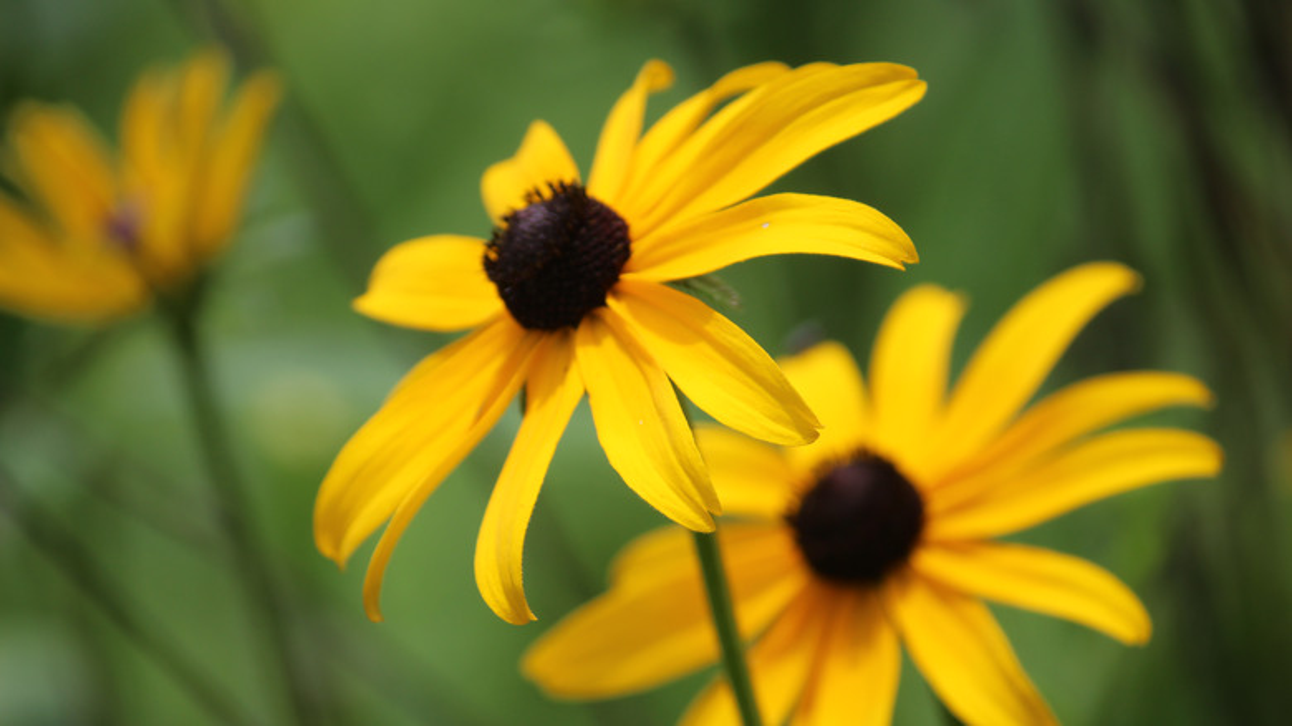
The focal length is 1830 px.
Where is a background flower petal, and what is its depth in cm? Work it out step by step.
Pixel: (1070, 483)
Opposite edges: (925, 529), (1213, 443)
Size in pixels = sqrt((1213 - 925)^2 + (529 - 443)^2) = 301 px
Real size: about 3.3 cm
Depth = focal length * real size / size in pixels = 1830 * 3.3 / 301 = 20.1 cm
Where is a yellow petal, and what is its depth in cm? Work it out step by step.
Pixel: (771, 237)
Opposite edges: (635, 247), (900, 227)
Size in pixels = sqrt((900 - 635)^2 + (247 - 227)^2) = 266 px
Real size: about 2.4 cm
Depth = focal length * real size / size in pixels = 1830 * 2.4 / 266 = 16.5 cm
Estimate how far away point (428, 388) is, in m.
0.180
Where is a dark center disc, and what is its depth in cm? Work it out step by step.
Pixel: (557, 257)
Opposite edges: (509, 310), (605, 206)
Size in pixels = sqrt((605 - 509)^2 + (310 - 206)^2) = 142 px
Real size: about 1.4 cm
Depth = focal length * real size / size in pixels = 1830 * 1.4 / 142 = 18.0 cm
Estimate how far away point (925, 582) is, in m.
0.203
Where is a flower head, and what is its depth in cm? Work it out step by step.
Pixel: (608, 305)
Opposite edges: (325, 554), (901, 67)
Size in pixels = sqrt((901 - 325)^2 + (554 - 67)^2) = 754 px
Real size: about 7.2 cm
Depth = focal length * real size / size in pixels = 1830 * 7.2 / 754 = 17.5 cm
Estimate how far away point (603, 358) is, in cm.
17.3
